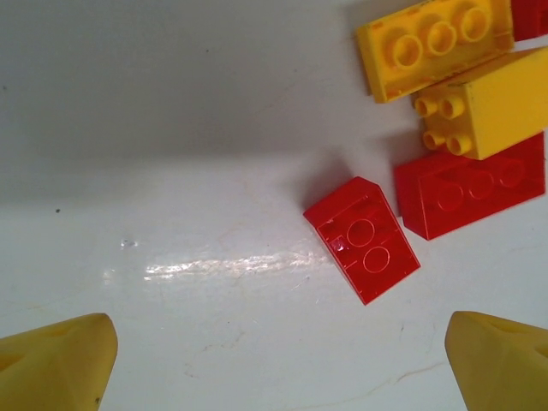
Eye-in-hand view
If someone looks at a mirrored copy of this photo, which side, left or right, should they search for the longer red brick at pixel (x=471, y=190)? Left
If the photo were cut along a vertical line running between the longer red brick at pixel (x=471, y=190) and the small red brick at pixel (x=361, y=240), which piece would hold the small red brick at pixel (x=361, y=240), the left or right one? Left
